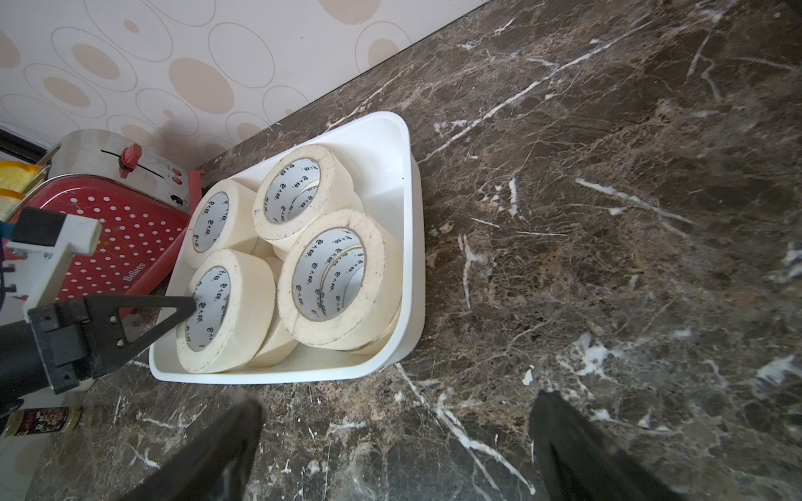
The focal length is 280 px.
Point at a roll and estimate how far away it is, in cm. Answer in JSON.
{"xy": [338, 293], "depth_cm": 31.0}
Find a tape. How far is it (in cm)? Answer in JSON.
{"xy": [296, 190], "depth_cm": 35.9}
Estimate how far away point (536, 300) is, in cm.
23.5
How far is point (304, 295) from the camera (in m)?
0.26
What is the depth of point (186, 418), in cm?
37.1
